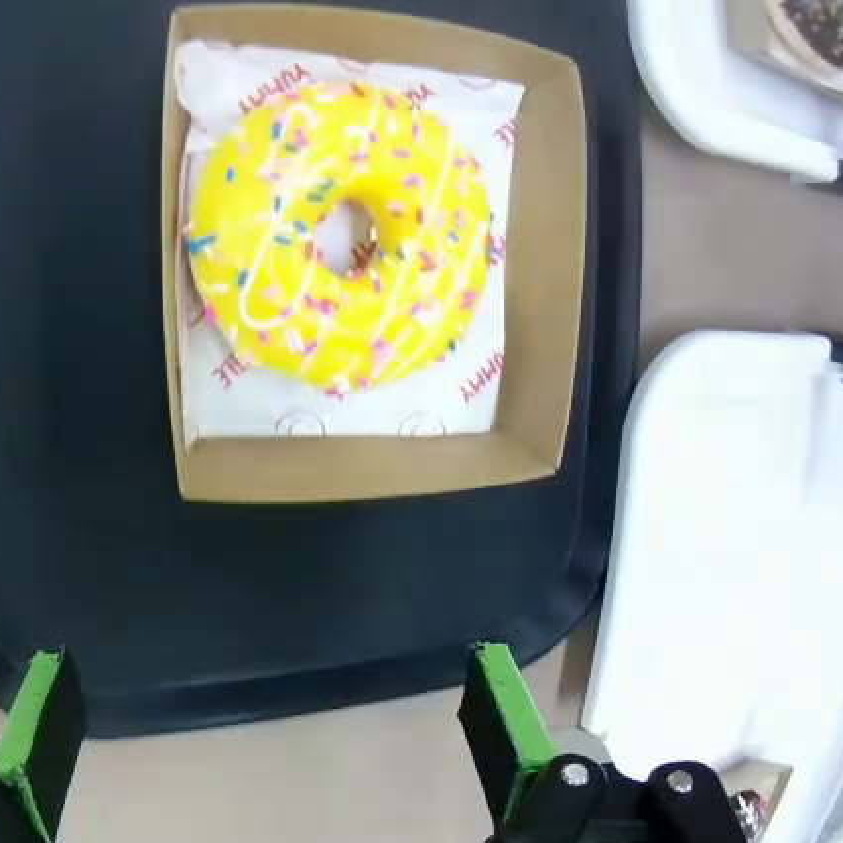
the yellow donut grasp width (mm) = 90
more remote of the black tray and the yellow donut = black tray
